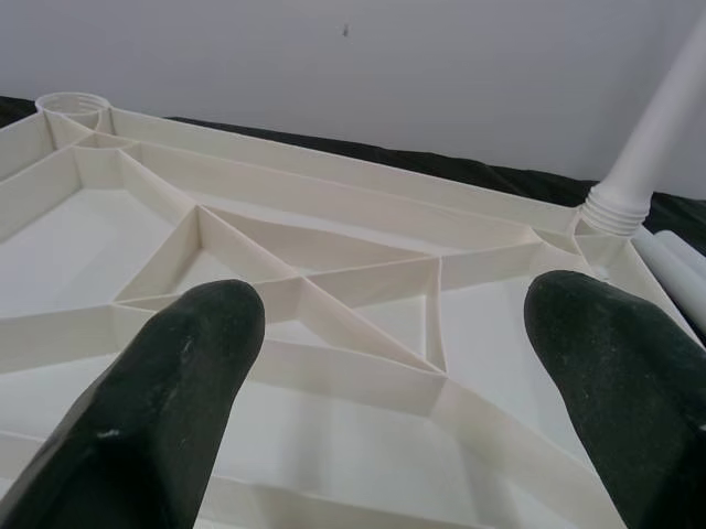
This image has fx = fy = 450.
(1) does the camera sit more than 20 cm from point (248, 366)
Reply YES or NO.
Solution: NO
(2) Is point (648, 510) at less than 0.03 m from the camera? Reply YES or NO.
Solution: NO
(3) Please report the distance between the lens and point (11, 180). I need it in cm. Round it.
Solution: around 25 cm
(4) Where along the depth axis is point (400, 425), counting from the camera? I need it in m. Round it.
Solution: around 0.19 m
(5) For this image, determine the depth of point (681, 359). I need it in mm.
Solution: around 64 mm
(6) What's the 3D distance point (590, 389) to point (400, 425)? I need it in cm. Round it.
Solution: around 13 cm
